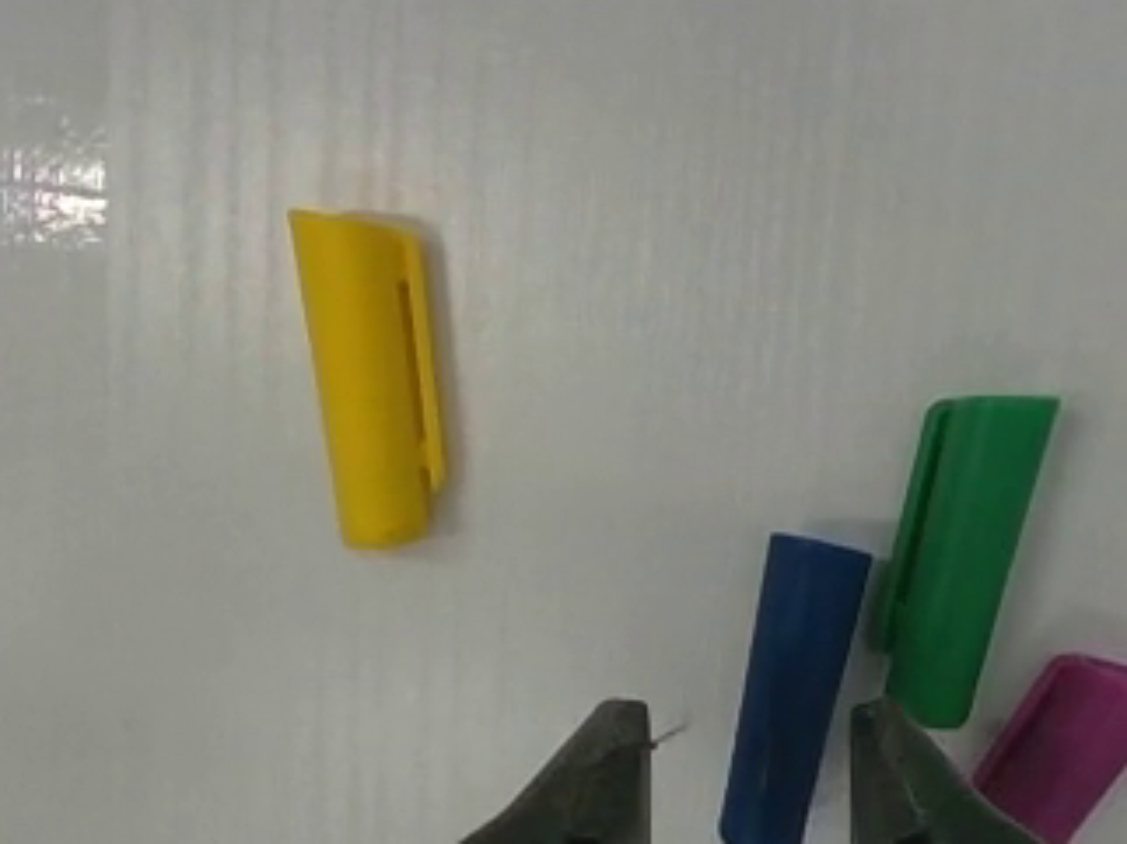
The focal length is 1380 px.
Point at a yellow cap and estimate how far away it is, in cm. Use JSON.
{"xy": [365, 299], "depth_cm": 16.5}
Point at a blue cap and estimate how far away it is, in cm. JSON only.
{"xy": [817, 579], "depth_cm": 16.2}
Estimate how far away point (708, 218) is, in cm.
16.5
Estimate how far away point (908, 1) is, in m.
0.16
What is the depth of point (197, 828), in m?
0.20
